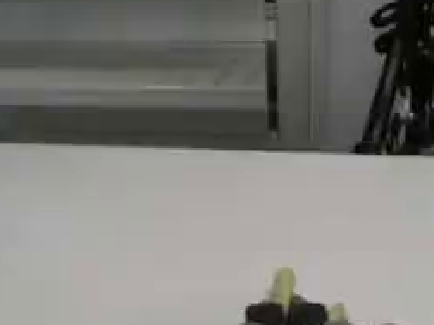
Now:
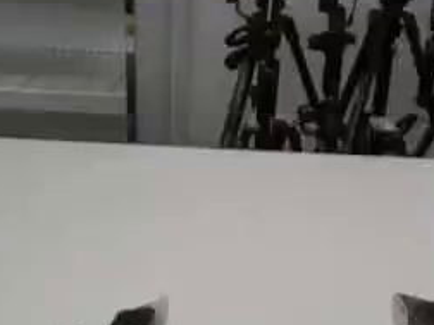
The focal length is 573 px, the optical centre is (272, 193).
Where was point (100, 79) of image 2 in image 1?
[240, 72]
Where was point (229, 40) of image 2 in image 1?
[376, 20]
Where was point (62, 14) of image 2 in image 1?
[200, 4]
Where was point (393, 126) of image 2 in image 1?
out of view
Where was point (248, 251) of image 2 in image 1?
out of view
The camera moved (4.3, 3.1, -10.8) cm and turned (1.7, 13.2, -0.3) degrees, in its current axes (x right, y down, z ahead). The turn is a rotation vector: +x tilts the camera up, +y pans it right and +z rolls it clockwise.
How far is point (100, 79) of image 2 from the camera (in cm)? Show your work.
Match in image 1: (240, 72)
Lens distortion: small
Corrected for the turn = (240, 72) rotated by (-1.7, -13.2, 0.3) degrees = (105, 85)
Disparity in y = 85 - 79 = 6 px, too small to triangulate
Depth ~ 121.1 cm
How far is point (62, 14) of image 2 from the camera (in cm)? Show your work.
Match in image 1: (200, 4)
Lens distortion: small
Corrected for the turn = (200, 4) rotated by (-1.7, -13.2, 0.3) degrees = (62, 12)
Disparity in y = 12 - 14 = -2 px, too small to triangulate
Depth ~ 139.1 cm
